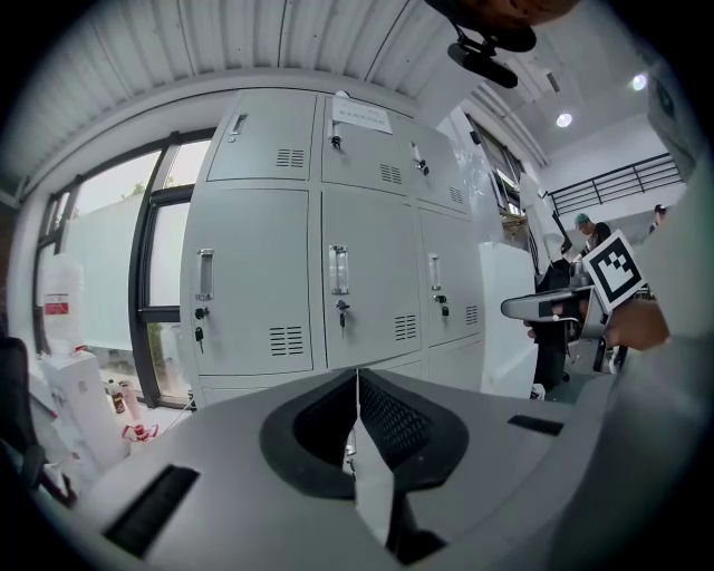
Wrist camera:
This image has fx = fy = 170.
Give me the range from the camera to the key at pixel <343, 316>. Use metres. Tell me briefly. The key at pixel <343, 316> sits 0.374 meters from the camera.
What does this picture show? A wide-angle view from a gripper shows a bank of grey metal lockers with handles and hanging keys, with windows on the left and people in the background on the right.
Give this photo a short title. Gripper facing grey metal lockers
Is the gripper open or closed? Nearly closed
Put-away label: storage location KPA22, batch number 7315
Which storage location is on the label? The storage location is KPA22.
